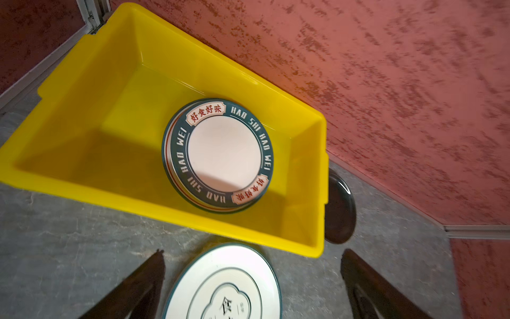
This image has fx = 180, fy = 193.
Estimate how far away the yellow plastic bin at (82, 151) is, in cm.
23.6
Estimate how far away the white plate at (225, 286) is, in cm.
28.8
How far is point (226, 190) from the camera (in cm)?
29.7
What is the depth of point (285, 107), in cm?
34.5
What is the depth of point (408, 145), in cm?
39.9
